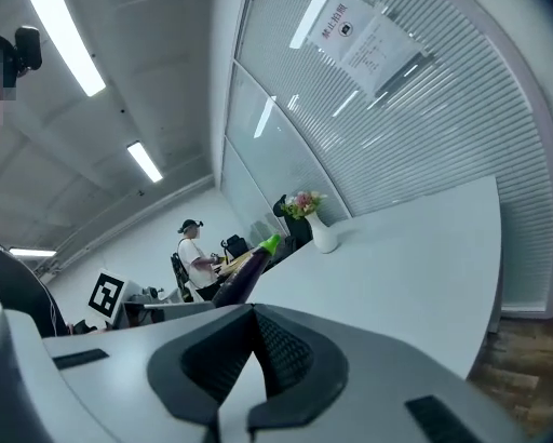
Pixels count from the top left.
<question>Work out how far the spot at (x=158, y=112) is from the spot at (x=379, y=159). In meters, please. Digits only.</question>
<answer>3.455</answer>
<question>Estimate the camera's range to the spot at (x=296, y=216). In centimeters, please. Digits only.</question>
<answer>79.1</answer>
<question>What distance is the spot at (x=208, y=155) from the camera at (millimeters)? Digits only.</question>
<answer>3341</answer>
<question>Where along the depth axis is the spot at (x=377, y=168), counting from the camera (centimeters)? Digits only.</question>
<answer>80.2</answer>
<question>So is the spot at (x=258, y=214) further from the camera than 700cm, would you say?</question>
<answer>No</answer>
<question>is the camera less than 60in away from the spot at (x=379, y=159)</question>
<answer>Yes</answer>
